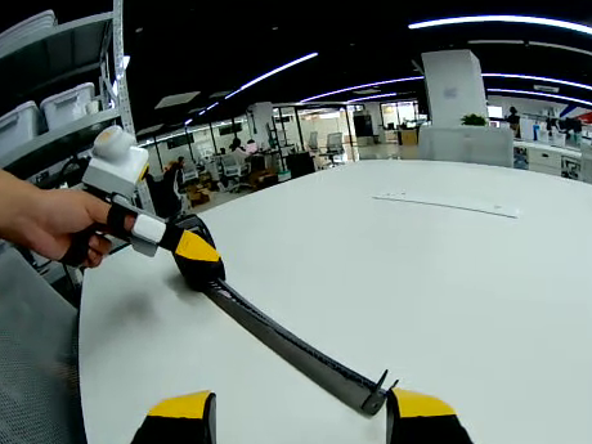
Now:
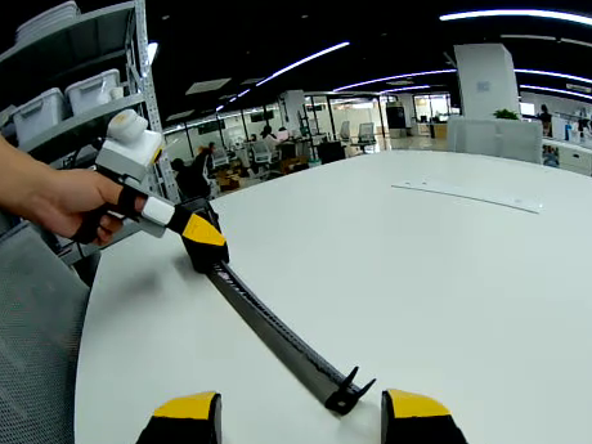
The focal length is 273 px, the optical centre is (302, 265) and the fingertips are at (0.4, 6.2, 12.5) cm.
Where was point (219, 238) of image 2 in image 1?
[213, 254]
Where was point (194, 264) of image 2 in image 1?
[189, 282]
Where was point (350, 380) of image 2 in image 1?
[380, 384]
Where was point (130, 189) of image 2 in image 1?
[119, 208]
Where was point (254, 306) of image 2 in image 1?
[263, 323]
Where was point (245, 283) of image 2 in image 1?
[247, 300]
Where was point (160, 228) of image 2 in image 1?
[151, 246]
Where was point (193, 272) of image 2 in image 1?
[189, 290]
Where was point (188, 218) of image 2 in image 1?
[180, 235]
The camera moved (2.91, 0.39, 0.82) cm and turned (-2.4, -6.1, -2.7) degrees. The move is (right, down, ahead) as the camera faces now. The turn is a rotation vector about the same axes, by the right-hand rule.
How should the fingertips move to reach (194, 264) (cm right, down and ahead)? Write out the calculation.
Same point in image 1: (189, 282)
Lens distortion: small
Corrected for the turn = (189, 282) rotated by (2.4, 6.1, 2.7) degrees = (221, 266)
Parallax in x = 221 - 194 = 27 px
Pixels from centre = 221 - 302 = -81 px
Depth = (focal length × move right - pixels from centre × move ahead) / parallax = (273 × 2.91 - (-81) × 0.82) / 27 = (794.43 - (-66.42)) / 27 = 860.85 / 27 = 31.9 cm
Right of the camera ≈ -13.4 cm
Down from the camera ≈ -0.1 cm
From the fingertips = (right, down, depth) - fingertips = (-13.4, -0.1, 31.9) - (0.4, 6.2, 12.5) = (-13.8, -6.3, 19.4) cm
Between the fingers? no
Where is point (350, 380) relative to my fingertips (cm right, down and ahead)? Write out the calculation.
Same point in image 1: (380, 384)
Lens distortion: too large to triangulate
Depth ≈ 12.0 cm
Right of the camera ≈ 2.2 cm
Down from the camera ≈ 5.5 cm
From the fingertips = (right, down, depth) - fingertips = (2.2, 5.5, 12.0) - (0.4, 6.2, 12.5) = (1.8, -0.7, -0.5) cm
Between the fingers? yes
